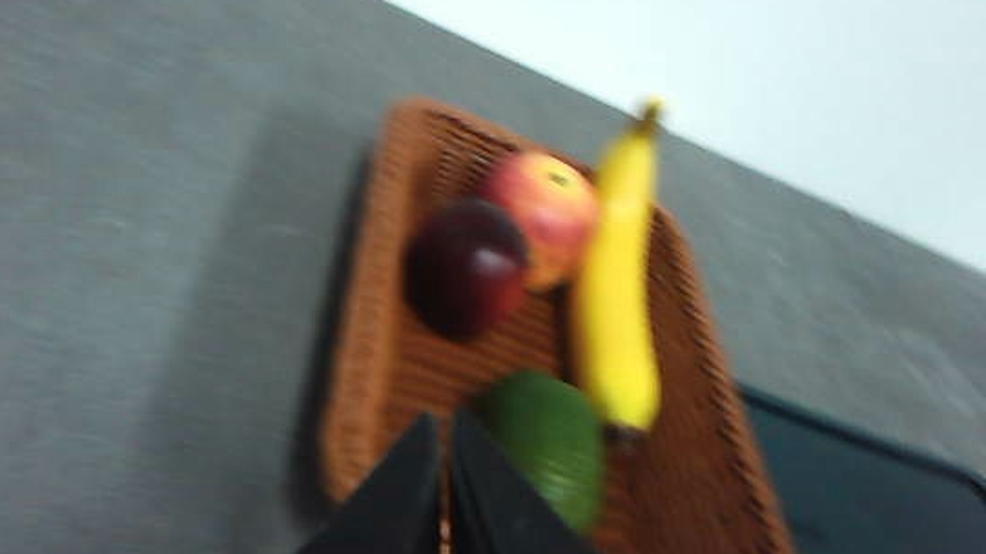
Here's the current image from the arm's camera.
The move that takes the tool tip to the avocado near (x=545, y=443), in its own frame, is 1 inch to the right, 4 inches down and 6 inches forward.
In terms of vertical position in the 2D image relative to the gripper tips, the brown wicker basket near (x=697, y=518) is further down.
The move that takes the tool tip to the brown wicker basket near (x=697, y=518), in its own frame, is 4 inches to the right, 7 inches down and 8 inches forward.
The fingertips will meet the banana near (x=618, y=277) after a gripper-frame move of 4 inches to the right, 4 inches down and 12 inches forward.
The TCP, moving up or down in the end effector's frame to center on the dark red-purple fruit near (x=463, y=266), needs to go 3 inches down.
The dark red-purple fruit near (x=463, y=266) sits 10 inches from the gripper's fingertips.
